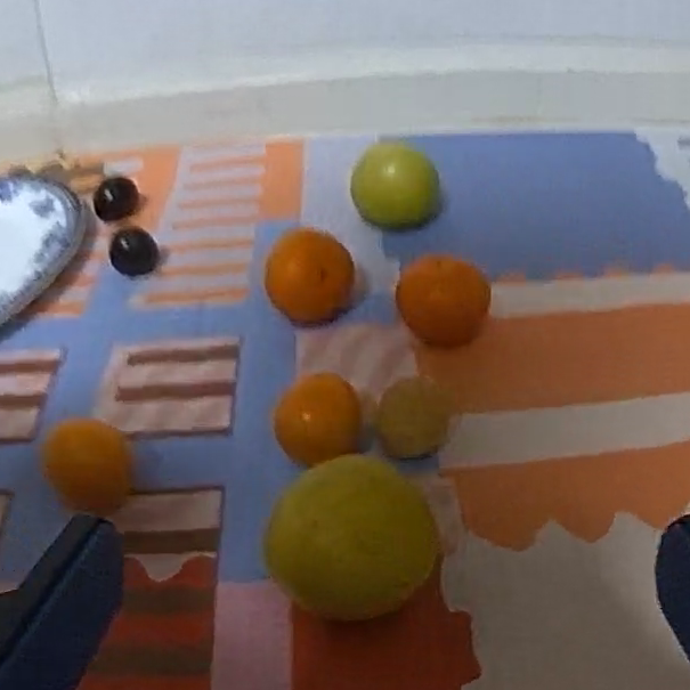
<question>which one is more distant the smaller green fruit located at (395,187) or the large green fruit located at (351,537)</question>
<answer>smaller green fruit</answer>
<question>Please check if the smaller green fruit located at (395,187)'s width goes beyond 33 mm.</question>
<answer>yes</answer>
